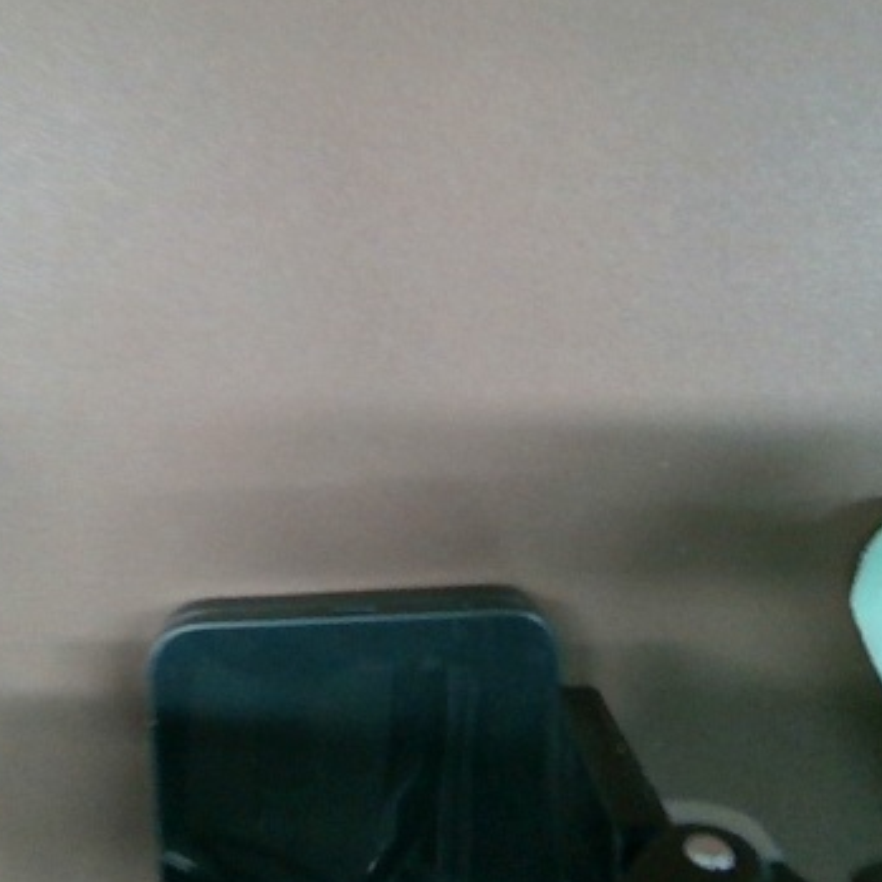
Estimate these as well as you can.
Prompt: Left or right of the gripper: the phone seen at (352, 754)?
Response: Confirmed: right.

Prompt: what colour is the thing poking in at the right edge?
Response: pale mint green

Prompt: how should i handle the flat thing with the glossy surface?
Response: grip it gently by its sides and avoid pressing on or scratching the shiny face.

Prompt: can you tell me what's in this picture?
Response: a dark, shiny phone-like device with rounded corners sits on a plain greyish-beige surface, with some dark parts beside it and a bit of something mint green at the right edge.

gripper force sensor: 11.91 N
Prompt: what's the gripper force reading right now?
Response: 11.91 N

